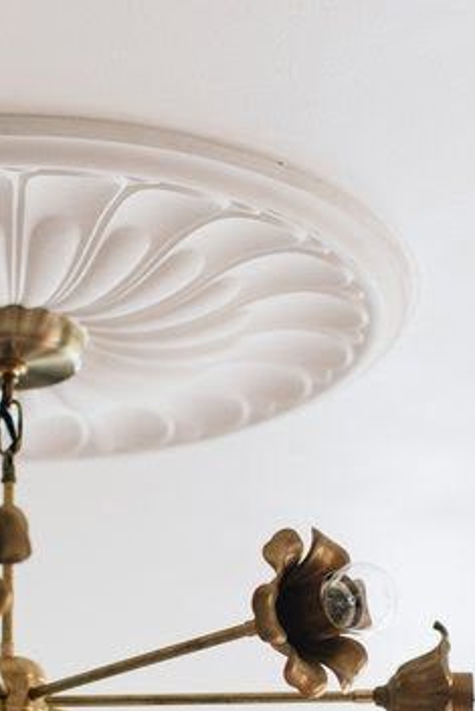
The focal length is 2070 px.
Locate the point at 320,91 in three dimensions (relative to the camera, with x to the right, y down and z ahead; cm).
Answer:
(8, -25, 199)

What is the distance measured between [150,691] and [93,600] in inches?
18.6

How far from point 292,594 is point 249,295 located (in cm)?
46

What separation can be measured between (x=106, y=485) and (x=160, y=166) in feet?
2.99

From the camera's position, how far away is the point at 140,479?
2870 mm

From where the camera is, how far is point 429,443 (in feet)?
9.19

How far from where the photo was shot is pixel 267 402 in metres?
2.62

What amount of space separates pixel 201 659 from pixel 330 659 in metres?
1.65

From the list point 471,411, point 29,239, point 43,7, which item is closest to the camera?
point 43,7

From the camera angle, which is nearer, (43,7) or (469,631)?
(43,7)

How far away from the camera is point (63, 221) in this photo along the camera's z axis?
2.16 metres

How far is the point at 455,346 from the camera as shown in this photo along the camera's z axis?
8.22 ft

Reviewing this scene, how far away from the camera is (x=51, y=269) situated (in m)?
2.24

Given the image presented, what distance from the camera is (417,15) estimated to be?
1866 millimetres

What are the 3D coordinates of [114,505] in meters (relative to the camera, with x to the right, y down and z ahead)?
(-0.18, 0.22, 2.97)

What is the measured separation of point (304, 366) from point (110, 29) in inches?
28.9

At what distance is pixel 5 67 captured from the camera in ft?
6.34

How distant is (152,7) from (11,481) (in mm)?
666

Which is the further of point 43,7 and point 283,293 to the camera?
point 283,293

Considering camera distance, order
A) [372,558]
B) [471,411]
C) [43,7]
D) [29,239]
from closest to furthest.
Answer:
1. [43,7]
2. [29,239]
3. [471,411]
4. [372,558]

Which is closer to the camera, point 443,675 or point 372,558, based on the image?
point 443,675

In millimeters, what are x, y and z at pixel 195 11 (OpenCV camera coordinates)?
(-38, -304, 1854)

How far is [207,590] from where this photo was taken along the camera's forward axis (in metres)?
3.35
